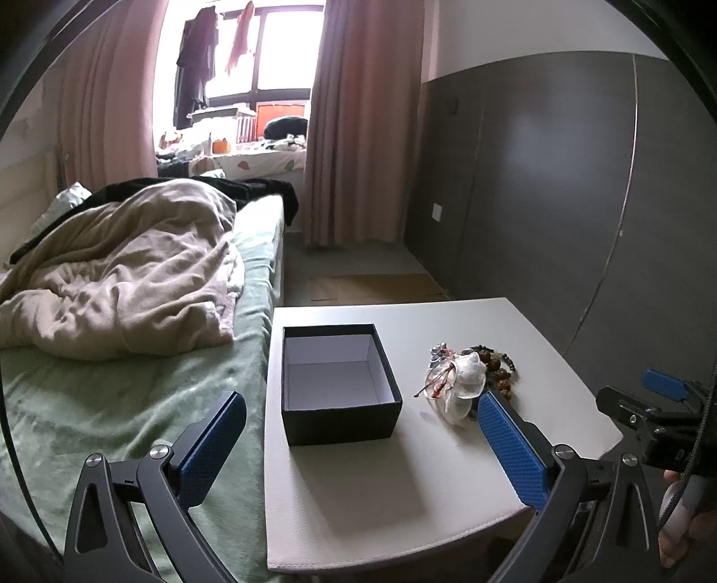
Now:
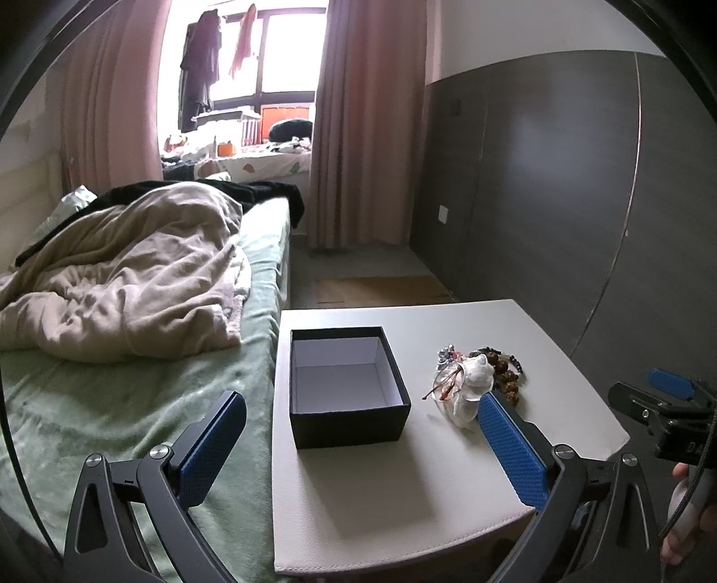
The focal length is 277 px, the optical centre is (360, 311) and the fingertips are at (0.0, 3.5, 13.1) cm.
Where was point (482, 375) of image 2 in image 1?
[474, 373]
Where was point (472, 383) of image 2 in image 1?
[464, 380]
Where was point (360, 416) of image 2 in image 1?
[352, 413]
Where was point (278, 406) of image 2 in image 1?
[270, 403]
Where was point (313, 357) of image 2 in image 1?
[306, 354]
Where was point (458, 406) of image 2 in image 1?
[450, 403]
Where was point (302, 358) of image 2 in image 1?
[295, 355]
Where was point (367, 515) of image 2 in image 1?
[360, 512]
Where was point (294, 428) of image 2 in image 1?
[286, 425]
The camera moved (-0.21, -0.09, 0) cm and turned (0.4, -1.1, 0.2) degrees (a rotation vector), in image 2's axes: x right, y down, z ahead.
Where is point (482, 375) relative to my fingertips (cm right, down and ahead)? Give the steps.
Match in image 1: (474, 373)
Lens distortion: small
Without the rotation = (474, 373) rotated by (-0.4, 1.1, -0.2) degrees = (481, 375)
Shift in x = 481 - 482 = -1 px, too small to triangulate
Depth by eye ≈ 26.8 cm
Right of the camera ≈ 12.9 cm
Down from the camera ≈ 6.8 cm
From the fingertips = (right, down, depth) - fingertips = (12.9, 6.8, 26.8) - (0.0, 3.5, 13.1) = (12.9, 3.3, 13.7) cm
Between the fingers? no
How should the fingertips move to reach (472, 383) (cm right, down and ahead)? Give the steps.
Match in image 1: (464, 380)
Lens distortion: small
Without the rotation = (464, 380) rotated by (-0.4, 1.1, -0.2) degrees = (471, 382)
Shift in x = 471 - 472 = -1 px, too small to triangulate
Depth by eye ≈ 27.0 cm
Right of the camera ≈ 11.9 cm
Down from the camera ≈ 7.6 cm
From the fingertips = (right, down, depth) - fingertips = (11.9, 7.6, 27.0) - (0.0, 3.5, 13.1) = (11.9, 4.1, 13.9) cm
Between the fingers? no
